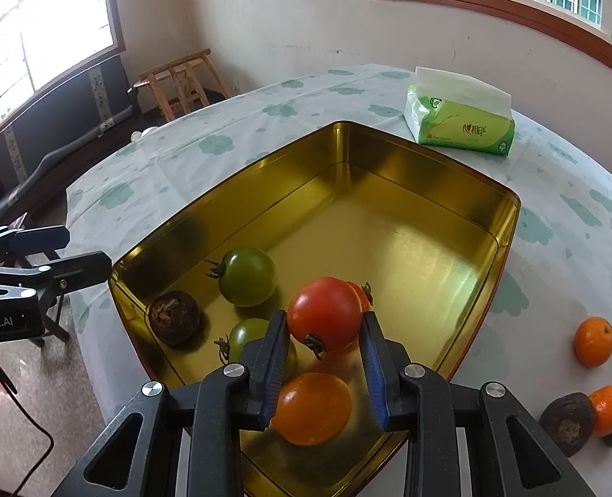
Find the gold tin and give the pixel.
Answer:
(506, 231)

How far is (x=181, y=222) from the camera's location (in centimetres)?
17.0

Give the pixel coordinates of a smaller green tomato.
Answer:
[250, 338]

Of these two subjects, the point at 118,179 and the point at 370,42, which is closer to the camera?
the point at 118,179

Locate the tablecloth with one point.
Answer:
[589,221]

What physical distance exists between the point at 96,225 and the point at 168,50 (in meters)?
2.722

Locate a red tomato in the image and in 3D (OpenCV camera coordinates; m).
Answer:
(325,313), at (0.007, 0.025, 0.103)

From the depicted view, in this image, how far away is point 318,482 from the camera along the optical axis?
0.102 meters

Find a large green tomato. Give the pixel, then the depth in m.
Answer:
(247, 276), 0.154 m

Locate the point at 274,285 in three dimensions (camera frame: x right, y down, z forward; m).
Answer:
(-0.019, 0.023, 0.165)

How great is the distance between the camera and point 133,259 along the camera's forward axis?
0.151m

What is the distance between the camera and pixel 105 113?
1708 mm

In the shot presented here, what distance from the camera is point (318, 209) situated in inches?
8.96

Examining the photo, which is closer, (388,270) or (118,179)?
(388,270)

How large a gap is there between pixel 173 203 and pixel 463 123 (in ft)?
1.088

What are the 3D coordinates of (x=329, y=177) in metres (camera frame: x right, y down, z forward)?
(0.022, -0.067, 0.254)

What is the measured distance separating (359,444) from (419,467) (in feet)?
0.296

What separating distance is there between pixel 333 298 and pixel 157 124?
240.8 centimetres

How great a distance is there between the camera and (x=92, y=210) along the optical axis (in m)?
0.275

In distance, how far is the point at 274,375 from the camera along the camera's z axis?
8.4cm

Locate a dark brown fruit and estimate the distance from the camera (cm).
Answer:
(174,317), 14.9 cm

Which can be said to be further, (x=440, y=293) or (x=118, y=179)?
(x=118, y=179)

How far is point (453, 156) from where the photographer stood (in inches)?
10.85
